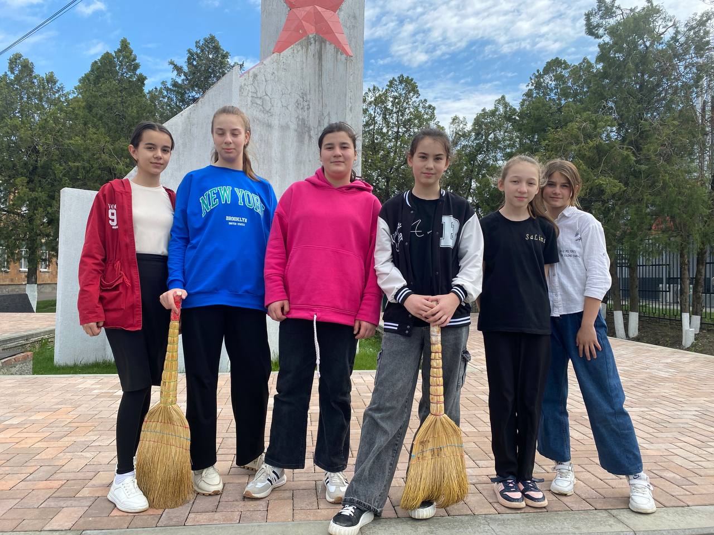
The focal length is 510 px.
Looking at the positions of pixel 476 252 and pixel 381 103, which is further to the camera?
pixel 381 103

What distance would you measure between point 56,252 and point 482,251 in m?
22.0

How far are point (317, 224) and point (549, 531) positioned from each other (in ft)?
6.15

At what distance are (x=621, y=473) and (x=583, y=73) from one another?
1753 cm

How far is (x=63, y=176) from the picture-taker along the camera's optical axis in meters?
20.5

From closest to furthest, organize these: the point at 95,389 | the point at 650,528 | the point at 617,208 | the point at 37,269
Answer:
1. the point at 650,528
2. the point at 95,389
3. the point at 617,208
4. the point at 37,269

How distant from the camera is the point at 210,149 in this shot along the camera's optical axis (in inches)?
254

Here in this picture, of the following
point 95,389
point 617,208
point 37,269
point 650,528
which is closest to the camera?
point 650,528

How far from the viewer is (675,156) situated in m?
12.1

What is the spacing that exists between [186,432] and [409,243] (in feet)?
4.92

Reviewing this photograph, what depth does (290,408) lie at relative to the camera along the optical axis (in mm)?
2697

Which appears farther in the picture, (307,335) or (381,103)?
(381,103)

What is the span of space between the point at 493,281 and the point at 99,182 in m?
22.0

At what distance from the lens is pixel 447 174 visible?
22062 millimetres

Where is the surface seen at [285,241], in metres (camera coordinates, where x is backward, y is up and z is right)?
(-2.77, 0.14, -0.39)

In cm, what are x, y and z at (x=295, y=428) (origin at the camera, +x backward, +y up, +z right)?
(-272, -86, -33)

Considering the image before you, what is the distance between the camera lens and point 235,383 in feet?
9.37

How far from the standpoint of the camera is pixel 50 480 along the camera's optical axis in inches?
119

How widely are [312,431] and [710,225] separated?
11.8 meters

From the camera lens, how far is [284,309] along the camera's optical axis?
2.64 metres

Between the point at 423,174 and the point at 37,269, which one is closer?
the point at 423,174

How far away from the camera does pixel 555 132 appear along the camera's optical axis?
1468 centimetres

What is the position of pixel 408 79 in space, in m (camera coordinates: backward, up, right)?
(-24.20, 8.96, 2.43)
